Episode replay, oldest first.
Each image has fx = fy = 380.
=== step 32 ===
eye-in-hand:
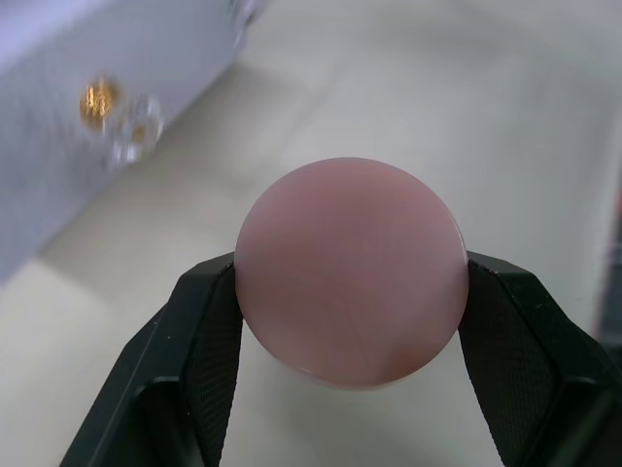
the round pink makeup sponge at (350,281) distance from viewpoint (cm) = 8
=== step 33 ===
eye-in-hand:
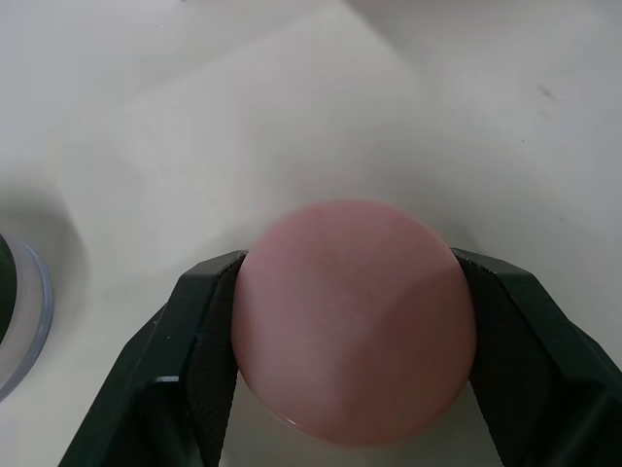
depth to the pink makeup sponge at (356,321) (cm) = 7
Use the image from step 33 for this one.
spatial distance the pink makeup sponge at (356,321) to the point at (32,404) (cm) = 8
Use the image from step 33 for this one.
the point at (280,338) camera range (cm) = 7
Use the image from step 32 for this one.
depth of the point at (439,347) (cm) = 8
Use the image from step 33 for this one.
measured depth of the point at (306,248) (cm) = 8
